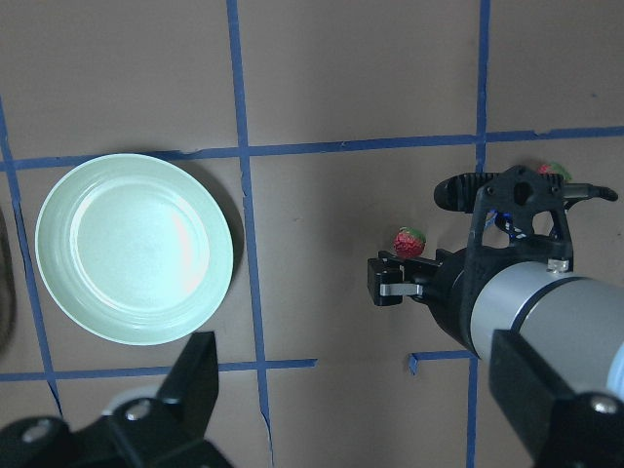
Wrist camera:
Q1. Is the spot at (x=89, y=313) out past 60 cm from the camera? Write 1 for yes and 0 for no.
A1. 0

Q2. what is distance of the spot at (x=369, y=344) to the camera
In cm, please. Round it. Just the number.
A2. 51

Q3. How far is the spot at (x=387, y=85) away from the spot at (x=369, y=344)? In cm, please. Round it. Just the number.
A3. 27

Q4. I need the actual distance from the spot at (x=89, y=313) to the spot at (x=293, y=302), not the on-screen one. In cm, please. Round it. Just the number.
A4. 21

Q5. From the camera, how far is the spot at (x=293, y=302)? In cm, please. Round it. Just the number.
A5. 49

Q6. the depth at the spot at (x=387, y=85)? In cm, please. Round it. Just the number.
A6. 44

